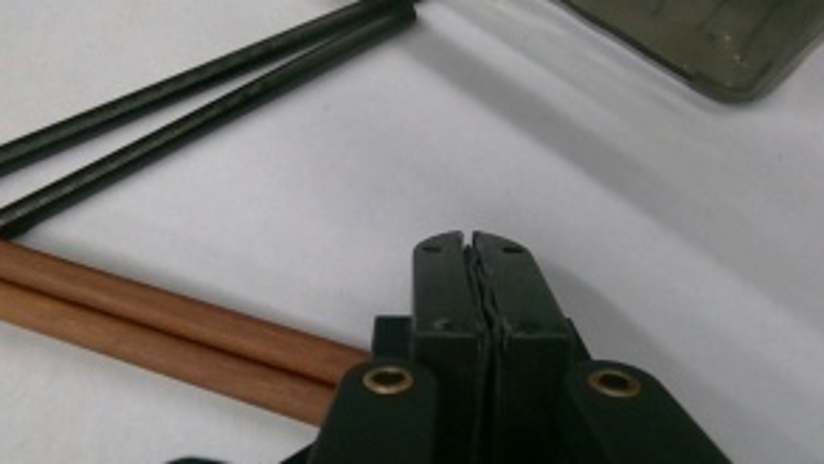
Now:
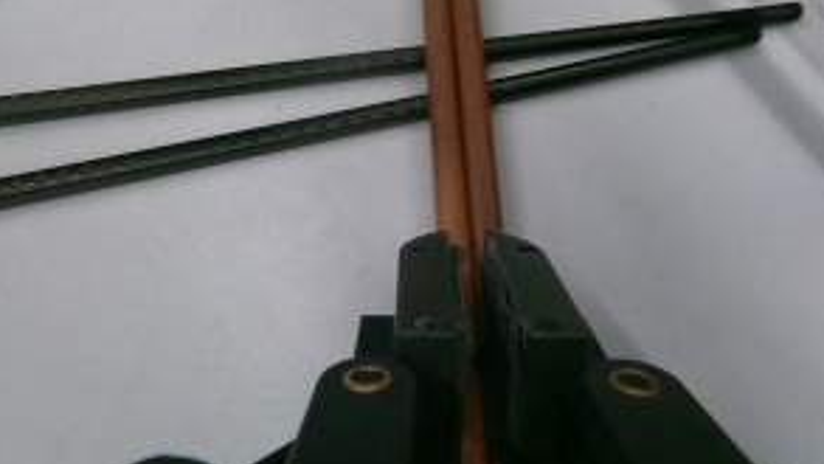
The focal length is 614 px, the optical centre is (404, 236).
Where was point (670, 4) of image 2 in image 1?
[325, 3]
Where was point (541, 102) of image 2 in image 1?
[213, 137]
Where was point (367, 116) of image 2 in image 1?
[27, 206]
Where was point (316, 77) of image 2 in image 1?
out of view
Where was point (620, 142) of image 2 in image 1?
[300, 153]
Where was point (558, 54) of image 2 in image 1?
[223, 84]
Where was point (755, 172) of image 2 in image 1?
[441, 144]
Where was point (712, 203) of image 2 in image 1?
[405, 188]
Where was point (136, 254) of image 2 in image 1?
out of view
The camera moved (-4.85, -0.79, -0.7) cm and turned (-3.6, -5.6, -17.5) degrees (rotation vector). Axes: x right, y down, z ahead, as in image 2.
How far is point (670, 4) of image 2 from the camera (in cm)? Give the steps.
In image 1: (325, 3)
Lens distortion: small
With the camera's turn undone = (325, 3) rotated by (3.6, 5.6, 17.5) degrees = (464, -45)
Parallax in x = 464 - 670 = -206 px
Pixels from centre = 464 - 404 = 60 px
Depth = (focal length * move right - pixels from centre * move ahead) / parallax = (614 * (-4.85) - 60 * (-0.7)) / (-206) = (-2977.9 - (-42)) / (-206) = -2935.9 / (-206) = 14.3 cm
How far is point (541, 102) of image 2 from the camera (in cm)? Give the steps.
In image 1: (213, 137)
Lens distortion: small
With the camera's turn undone = (213, 137) rotated by (3.6, 5.6, 17.5) degrees = (318, 56)
Parallax in x = 318 - 541 = -223 px
Pixels from centre = 318 - 404 = -86 px
Depth = (focal length * move right - pixels from centre * move ahead) / parallax = (614 * (-4.85) - (-86) * (-0.7)) / (-223) = (-2977.9 - 60.2) / (-223) = -3038.1 / (-223) = 13.6 cm
